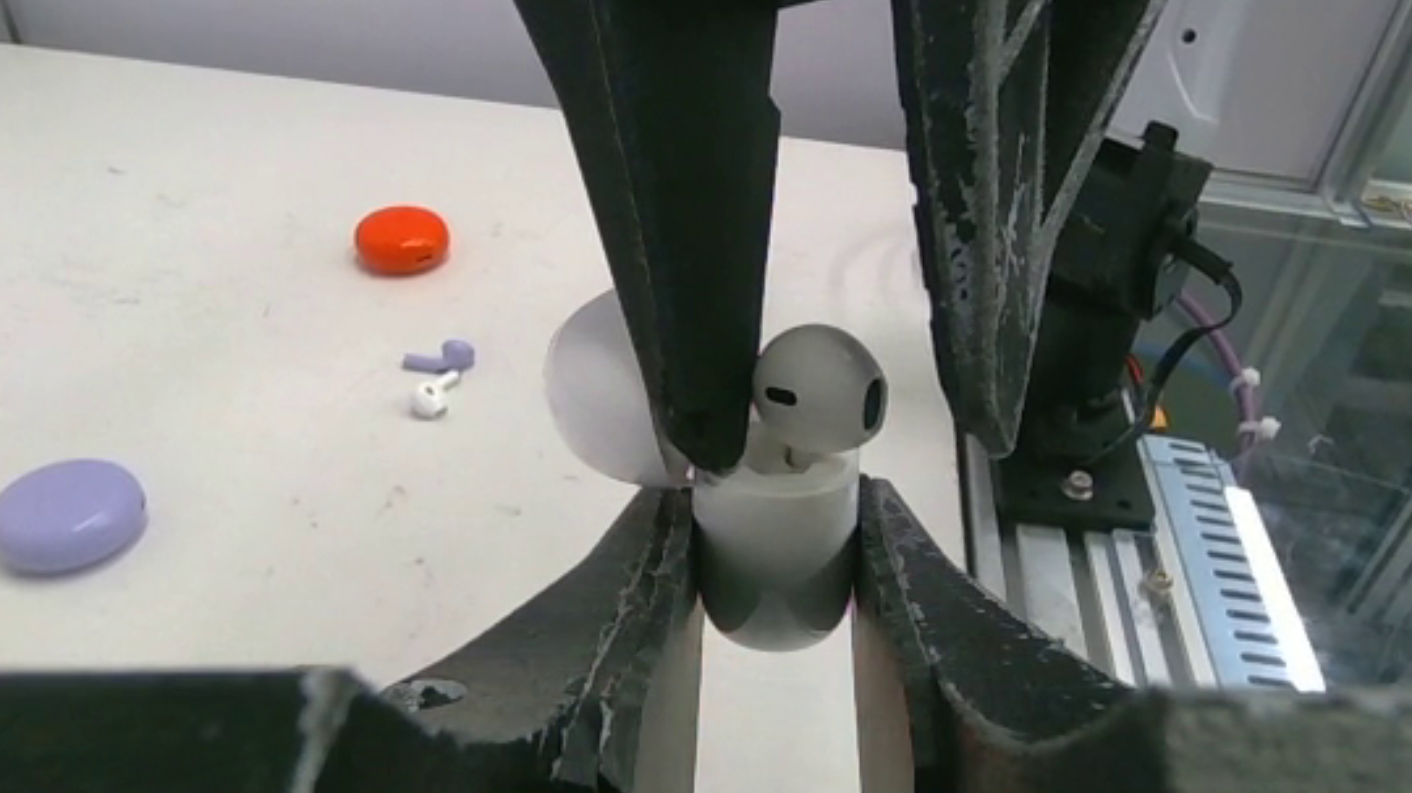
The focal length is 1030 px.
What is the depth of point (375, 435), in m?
0.448
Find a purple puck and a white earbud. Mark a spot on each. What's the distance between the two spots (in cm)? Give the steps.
Purple puck: at (64, 514), depth ≈ 37.1 cm
White earbud: at (821, 388), depth ≈ 12.0 cm
Offset across the image ≈ 27.1 cm
Depth offset = 37.1 - 12.0 = 25.1 cm
Distance = √(offset across the image² + depth offset²) = √(27.1² + 25.1²) = 36.9 cm
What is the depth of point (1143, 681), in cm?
38.5
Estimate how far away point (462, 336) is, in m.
0.512
